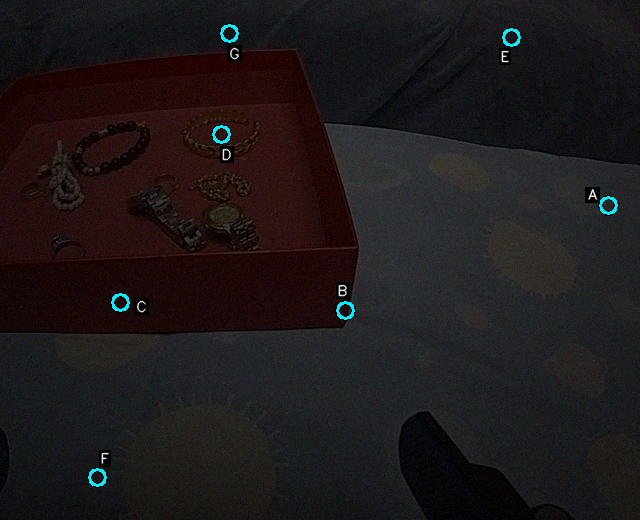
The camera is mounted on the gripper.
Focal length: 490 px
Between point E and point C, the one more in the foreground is point C.
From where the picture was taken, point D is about 35.3 cm away.
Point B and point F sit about 12.9 cm from each other.
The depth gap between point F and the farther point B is 5.9 cm.
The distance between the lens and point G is 70.3 cm.
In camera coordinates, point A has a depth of 33.9 cm.
